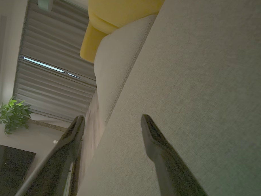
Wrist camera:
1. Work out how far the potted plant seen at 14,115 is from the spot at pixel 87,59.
roughly 6.7ft
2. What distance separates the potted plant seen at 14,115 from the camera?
roughly 8.9ft
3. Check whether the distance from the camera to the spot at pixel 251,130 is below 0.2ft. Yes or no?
no
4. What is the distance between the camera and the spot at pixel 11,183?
roughly 5.9ft
